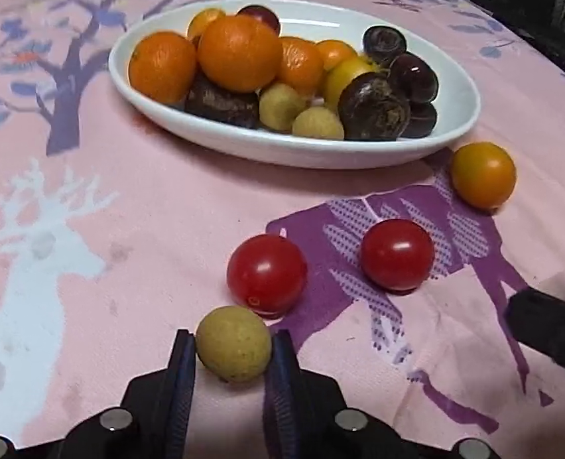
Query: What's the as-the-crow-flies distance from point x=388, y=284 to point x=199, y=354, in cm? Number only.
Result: 8.5
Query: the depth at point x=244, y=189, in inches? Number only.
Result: 7.9
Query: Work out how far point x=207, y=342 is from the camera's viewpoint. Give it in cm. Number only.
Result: 11.5
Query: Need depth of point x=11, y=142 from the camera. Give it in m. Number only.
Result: 0.215
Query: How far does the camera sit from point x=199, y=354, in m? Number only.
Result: 0.119
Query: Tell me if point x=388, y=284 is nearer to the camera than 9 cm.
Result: no
